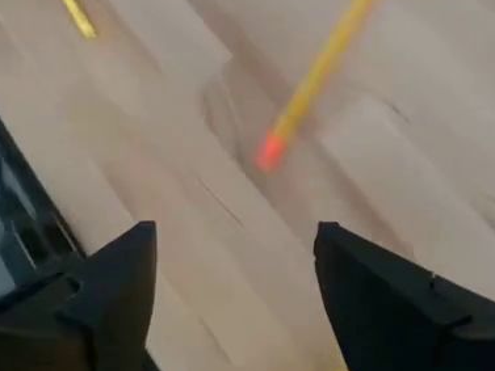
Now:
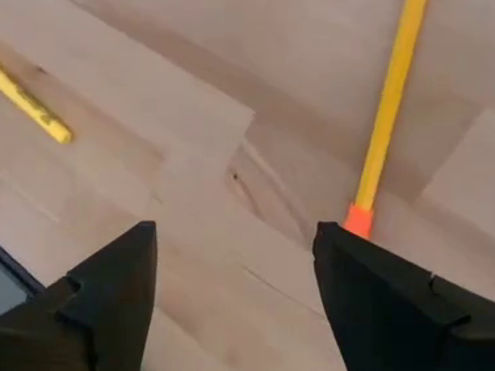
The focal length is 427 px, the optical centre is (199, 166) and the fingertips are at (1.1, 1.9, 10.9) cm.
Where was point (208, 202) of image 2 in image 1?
[178, 109]
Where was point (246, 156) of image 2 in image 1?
[216, 82]
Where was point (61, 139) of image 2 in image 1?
[85, 32]
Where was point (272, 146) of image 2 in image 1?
[235, 80]
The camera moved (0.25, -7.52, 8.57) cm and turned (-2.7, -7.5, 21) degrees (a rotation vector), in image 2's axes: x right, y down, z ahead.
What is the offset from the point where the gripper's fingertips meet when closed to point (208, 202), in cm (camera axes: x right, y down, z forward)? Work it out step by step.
Same point in image 1: (178, 109)
Lens distortion: small
Corrected for the turn = (178, 109) rotated by (2.7, 7.5, -21) degrees = (210, 90)
Parallax in y = 90 - 202 = -112 px
Pixels from centre = 90 - 166 = -76 px
Depth = (focal length · move down - pixels from centre · move ahead) / parallax = (427 · (-7.52) - (-76) · 8.57) / (-112) = (-3211.04 - (-651.32)) / (-112) = -2559.72 / (-112) = 22.9 cm
Right of the camera = (x - centre x) · depth / focal length = (208 - 199) · 22.9 / 427 = 0.5 cm
Down from the camera = (y - centre y) · depth / focal length = (202 - 166) · 22.9 / 427 = 1.9 cm
From the fingertips = (right, down, depth) - fingertips = (0.5, 1.9, 22.9) - (1.1, 1.9, 10.9) = (-0.6, 0.0, 12.0) cm
If I closed now, would that point be between the fingertips? no
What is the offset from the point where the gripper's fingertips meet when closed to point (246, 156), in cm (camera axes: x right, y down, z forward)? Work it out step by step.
Same point in image 1: (216, 82)
Lens distortion: small
Corrected for the turn = (216, 82) rotated by (2.7, 7.5, -21) degrees = (236, 50)
Parallax in y = 50 - 156 = -106 px
Pixels from centre = 50 - 166 = -116 px
Depth = (focal length · move down - pixels from centre · move ahead) / parallax = (427 · (-7.52) - (-116) · 8.57) / (-106) = (-3211.04 - (-994.12)) / (-106) = -2216.92 / (-106) = 20.9 cm
Right of the camera = (x - centre x) · depth / focal length = (246 - 199) · 20.9 / 427 = 2.3 cm
Down from the camera = (y - centre y) · depth / focal length = (156 - 166) · 20.9 / 427 = -0.5 cm
From the fingertips = (right, down, depth) - fingertips = (2.3, -0.5, 20.9) - (1.1, 1.9, 10.9) = (1.2, -2.4, 10.0) cm
If I closed now, would that point be between the fingertips? no
